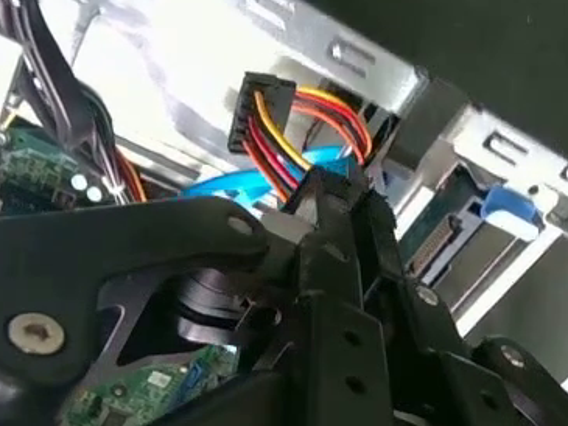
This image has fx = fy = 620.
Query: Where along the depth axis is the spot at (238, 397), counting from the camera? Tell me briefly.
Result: I'd say 80 mm.
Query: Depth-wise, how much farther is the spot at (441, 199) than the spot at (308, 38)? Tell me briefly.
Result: 50 mm behind.
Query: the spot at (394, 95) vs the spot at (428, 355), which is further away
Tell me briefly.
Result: Looks like the spot at (394, 95).
